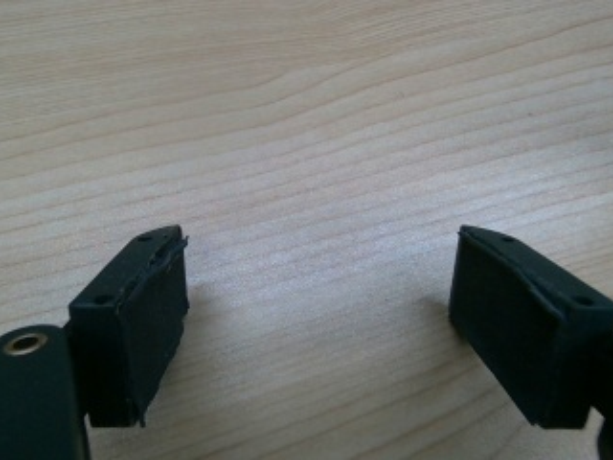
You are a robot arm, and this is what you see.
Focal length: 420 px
The 3D distance between pixel (265, 219) and pixel (430, 175) comes to 5.3 centimetres.
Between pixel (520, 152) and pixel (506, 307), the one more in the foreground is pixel (506, 307).
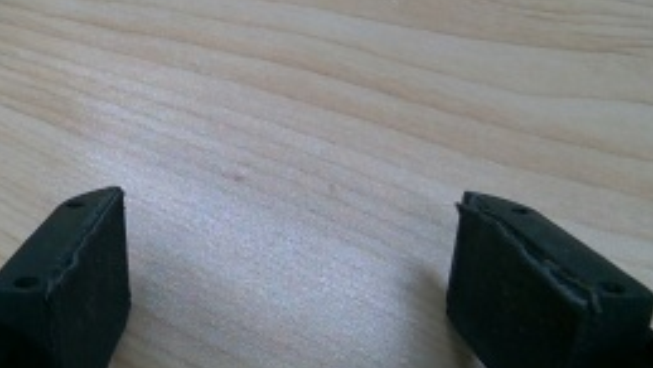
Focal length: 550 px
The 3D distance between pixel (291, 23) and pixel (99, 102) comes to 5.3 centimetres.
Between pixel (538, 218) and pixel (99, 102), the one more in the foreground is pixel (538, 218).
